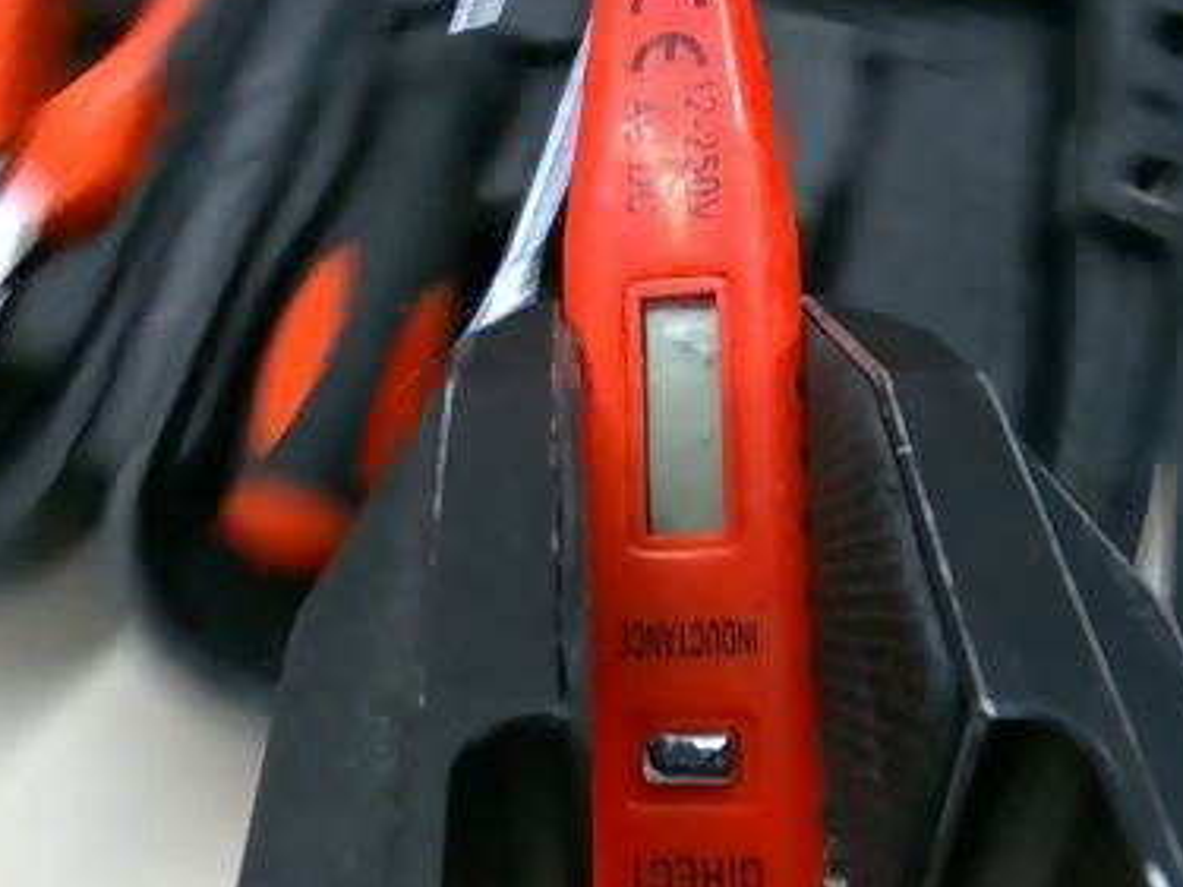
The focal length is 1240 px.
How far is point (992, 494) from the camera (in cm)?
6.6
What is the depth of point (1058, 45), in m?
0.193
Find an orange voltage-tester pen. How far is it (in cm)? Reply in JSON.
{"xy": [686, 225], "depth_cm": 9.0}
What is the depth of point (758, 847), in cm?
7.9
